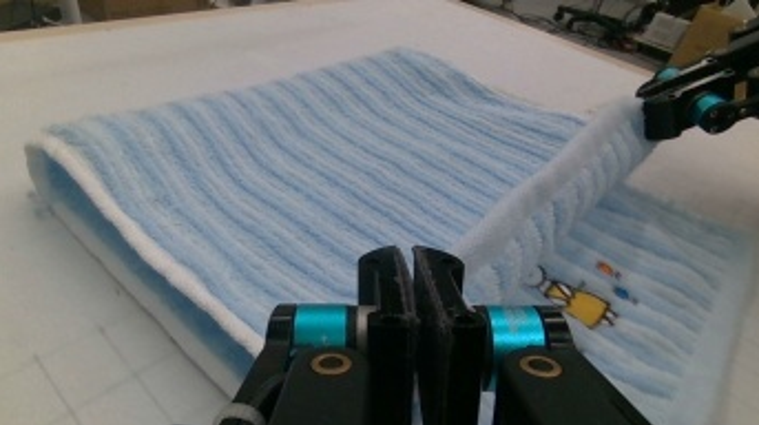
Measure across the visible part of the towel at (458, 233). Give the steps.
Real size ≈ 34.6 cm
Edge pixels: (40, 193), (748, 261)
Apparent size = √((748 - 40)² + (261 - 193)²) = 711 px
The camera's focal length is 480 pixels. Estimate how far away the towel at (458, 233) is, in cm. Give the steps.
Depth = focal length × real size / apparent size = 480 × 34.6 / 711 = 23.4 cm
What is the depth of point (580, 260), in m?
0.231
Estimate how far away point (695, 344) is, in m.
0.202
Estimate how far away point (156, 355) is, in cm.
15.8
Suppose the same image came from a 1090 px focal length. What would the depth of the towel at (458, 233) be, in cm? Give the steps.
Depth = focal length × real size / apparent size = 1090 × 34.6 / 711 = 53.0 cm
